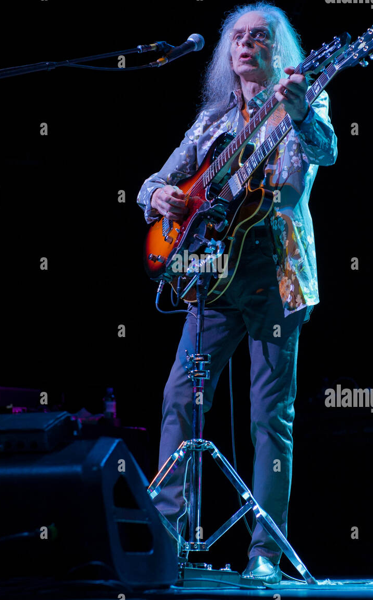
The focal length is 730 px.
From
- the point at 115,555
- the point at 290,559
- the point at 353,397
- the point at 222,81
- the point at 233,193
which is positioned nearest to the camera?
the point at 115,555

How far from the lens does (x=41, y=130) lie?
526cm

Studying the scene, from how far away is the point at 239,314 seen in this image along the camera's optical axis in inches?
109

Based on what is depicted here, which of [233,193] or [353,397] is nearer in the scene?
[233,193]

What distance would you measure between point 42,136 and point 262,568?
12.9ft

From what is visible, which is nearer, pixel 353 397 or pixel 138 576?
pixel 138 576

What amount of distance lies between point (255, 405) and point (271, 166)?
34.9 inches

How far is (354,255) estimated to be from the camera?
5.10 m

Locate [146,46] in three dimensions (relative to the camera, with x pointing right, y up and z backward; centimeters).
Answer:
(-14, 92, -262)

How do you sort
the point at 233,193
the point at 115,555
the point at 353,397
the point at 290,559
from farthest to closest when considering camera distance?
the point at 353,397 > the point at 233,193 > the point at 290,559 > the point at 115,555

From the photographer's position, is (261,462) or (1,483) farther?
(261,462)

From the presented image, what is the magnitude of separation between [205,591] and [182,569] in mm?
496

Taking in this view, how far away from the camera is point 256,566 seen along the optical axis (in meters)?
2.32

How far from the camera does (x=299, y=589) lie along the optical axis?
71.4 inches

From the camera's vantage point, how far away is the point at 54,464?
151 centimetres

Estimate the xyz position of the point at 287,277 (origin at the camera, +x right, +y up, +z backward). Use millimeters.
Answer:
(355, 80, -2534)

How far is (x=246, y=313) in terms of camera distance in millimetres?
2695

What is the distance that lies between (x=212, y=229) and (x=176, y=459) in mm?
848

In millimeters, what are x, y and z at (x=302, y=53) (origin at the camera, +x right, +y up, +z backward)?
(518, 1099, -3206)

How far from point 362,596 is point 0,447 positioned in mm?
828

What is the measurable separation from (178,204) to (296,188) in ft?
1.60

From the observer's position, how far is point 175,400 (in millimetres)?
2668

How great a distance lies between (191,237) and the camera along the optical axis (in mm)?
2764
